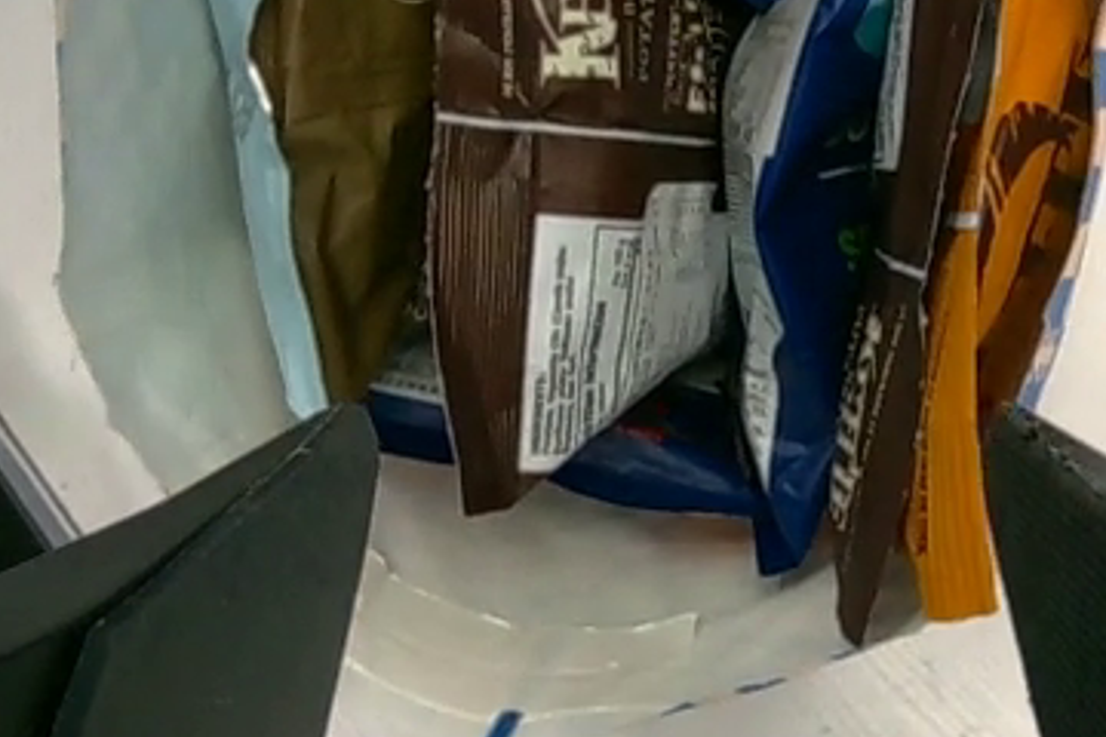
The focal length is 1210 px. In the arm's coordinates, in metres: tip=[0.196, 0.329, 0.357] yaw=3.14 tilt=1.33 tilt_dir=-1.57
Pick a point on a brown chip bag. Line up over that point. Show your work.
Brown chip bag: at (579, 225)
Going straight down, the gripper lands at: (703, 640)
Offset right in the image ≈ -0.027 m
Offset up in the image ≈ 0.083 m
Image right, in the arm's axes = (cos(yaw), sin(yaw)) = (cos(3.14), sin(3.14)) = (-1.000, 0.002)
Image up, in the arm's axes = (-sin(yaw), cos(yaw)) = (-0.002, -1.000)
Move = offset right × image right + offset up × image up = -0.027 × (-1.000, 0.002) + 0.083 × (-0.002, -1.000) = (0.027, -0.083) m
New position = tip + move = (0.196, 0.329) + (0.027, -0.083) = (0.223, 0.246) m
Length of the move = √(0.027² + (-0.083)²) = 0.087 m
Already lined up (within 0.02 m)? 0.087 ≥ 0.02, so no
